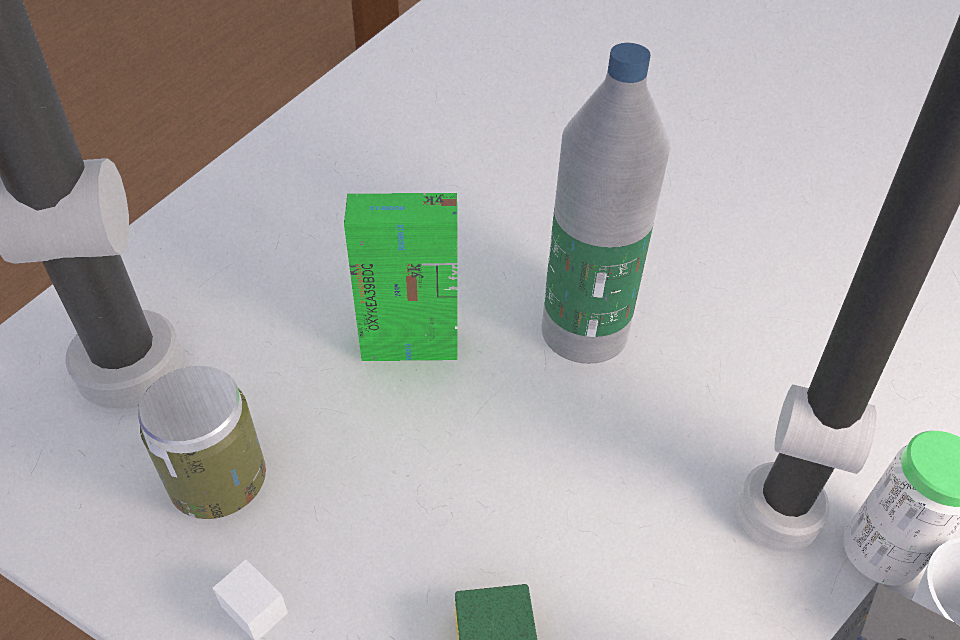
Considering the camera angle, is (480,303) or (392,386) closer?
(392,386)

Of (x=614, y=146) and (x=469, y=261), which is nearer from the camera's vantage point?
(x=614, y=146)

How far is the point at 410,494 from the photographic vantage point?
739 millimetres

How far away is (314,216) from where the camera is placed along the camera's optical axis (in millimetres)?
979

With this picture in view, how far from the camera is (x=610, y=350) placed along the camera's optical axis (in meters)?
0.833

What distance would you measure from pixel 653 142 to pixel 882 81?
0.701 m

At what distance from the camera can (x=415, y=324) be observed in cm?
79.9

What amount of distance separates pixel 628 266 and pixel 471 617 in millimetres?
321

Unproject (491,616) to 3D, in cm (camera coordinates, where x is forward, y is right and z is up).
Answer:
(63.0, 0.8, -21.8)

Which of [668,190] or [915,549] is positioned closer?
[915,549]

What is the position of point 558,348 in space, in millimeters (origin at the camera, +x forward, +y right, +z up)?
(841, 77, -28)

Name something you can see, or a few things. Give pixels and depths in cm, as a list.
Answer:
- jar [202,441]: 64.2 cm

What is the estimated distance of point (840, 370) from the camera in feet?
1.926

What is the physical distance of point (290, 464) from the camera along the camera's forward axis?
2.482 ft

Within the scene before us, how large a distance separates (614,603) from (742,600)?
10.2 centimetres

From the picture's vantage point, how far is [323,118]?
1.108m

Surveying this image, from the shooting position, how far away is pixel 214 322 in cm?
86.7

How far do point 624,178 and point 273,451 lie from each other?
1.266ft
